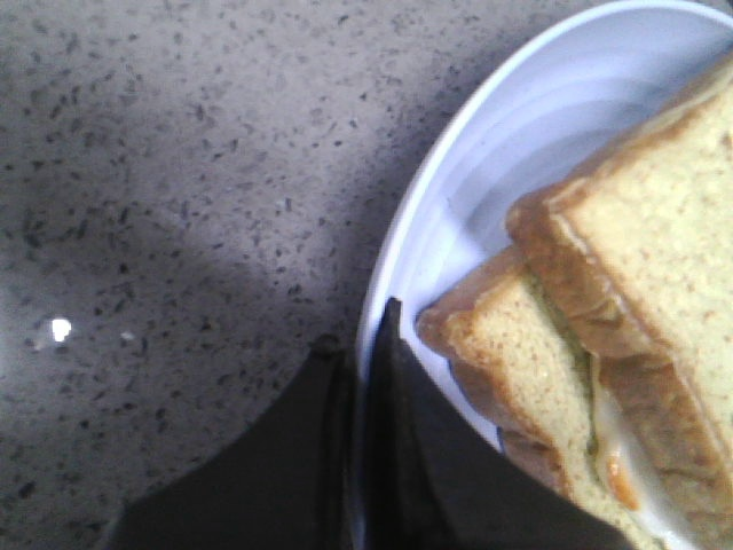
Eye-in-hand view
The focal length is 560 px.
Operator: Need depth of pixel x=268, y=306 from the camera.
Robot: 5.4 inches.
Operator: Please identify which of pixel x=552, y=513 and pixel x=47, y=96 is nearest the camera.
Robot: Pixel x=552, y=513.
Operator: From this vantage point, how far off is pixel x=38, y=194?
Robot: 4.5 inches.
